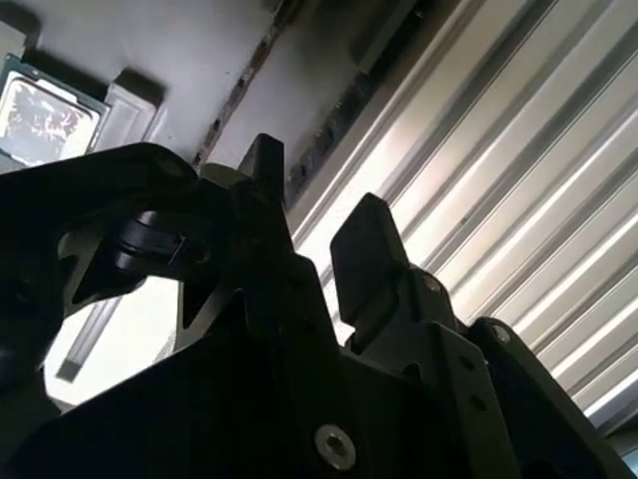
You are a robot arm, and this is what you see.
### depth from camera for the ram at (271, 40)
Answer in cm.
The camera is 16.7 cm from the ram at (271, 40).

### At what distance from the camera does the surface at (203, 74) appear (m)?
I'd estimate 0.185 m.

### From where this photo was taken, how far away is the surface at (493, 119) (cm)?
It's about 21.0 cm away.

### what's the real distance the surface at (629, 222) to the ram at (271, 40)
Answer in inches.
The distance is about 7.1 in.

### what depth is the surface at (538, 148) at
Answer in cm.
Somewhere near 21.9 cm.

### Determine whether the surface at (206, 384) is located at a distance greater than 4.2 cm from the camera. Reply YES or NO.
YES.

